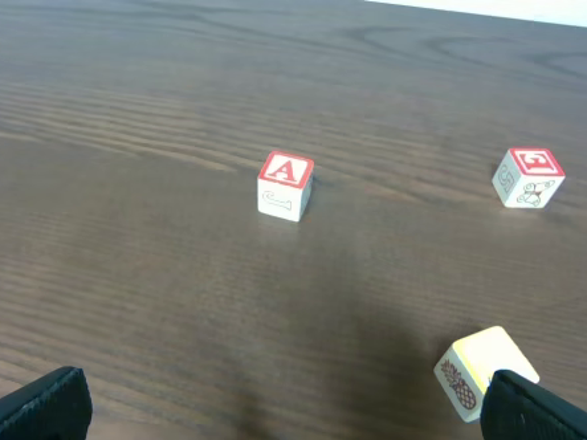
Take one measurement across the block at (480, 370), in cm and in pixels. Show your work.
Physical size ≈ 4.1 cm
Endpoints: (445, 393), (518, 348)
Apparent size = √((518 - 445)² + (393 - 348)²) = 86 px
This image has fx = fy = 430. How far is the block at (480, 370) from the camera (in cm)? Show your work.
Distance = focal length × physical size / apparent size = 430 × 4.1 / 86 = 20.5 cm
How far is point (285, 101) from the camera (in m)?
0.381
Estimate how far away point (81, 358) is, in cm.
22.3
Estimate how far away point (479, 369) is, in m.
0.194
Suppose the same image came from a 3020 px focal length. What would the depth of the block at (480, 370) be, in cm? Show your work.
Distance = focal length × physical size / apparent size = 3020 × 4.1 / 86 = 144.0 cm
